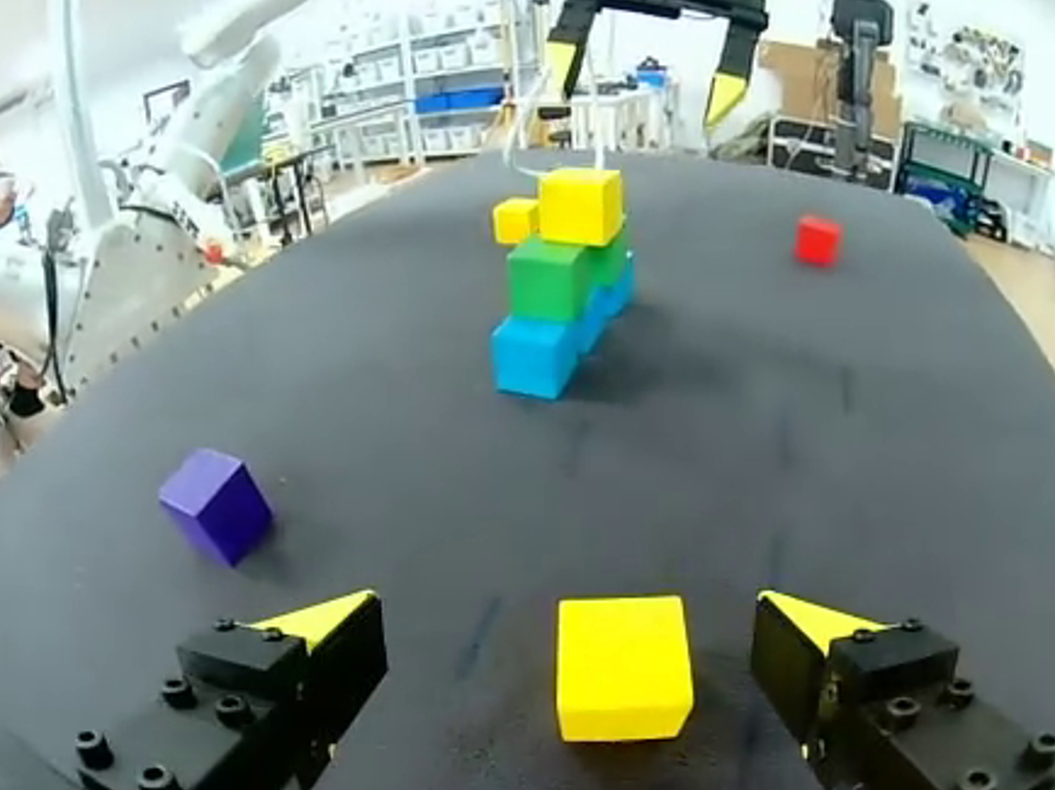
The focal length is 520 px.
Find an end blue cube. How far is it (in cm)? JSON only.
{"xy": [536, 353], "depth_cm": 21.8}
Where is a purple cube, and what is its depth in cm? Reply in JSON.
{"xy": [212, 497], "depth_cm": 14.3}
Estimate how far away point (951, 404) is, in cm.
22.4
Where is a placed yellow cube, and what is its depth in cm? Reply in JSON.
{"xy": [514, 217], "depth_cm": 37.1}
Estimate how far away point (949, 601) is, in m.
0.139
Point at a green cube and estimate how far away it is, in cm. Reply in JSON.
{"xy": [548, 273], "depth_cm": 21.0}
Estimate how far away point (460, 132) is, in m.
4.222
